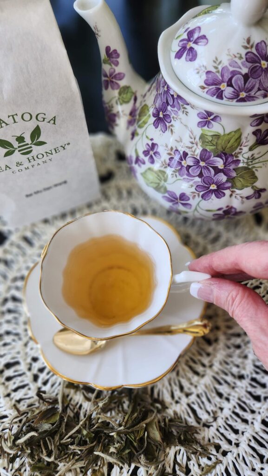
Judging by depth only, is the gold teaspoon nearer to the viewer than the surface at [175, 8]?
=> yes
Judging by depth only, is the surface at [216, 20] nearer to the viewer than the scalloped saucer near [124, 349]?
=> yes
Judging by depth only, is the surface at [212, 45] nearer to the viewer than the white teacup near [98, 230]?
=> yes
In this image, is the surface at [178, 349] over 20 cm away from the camera?
=> yes
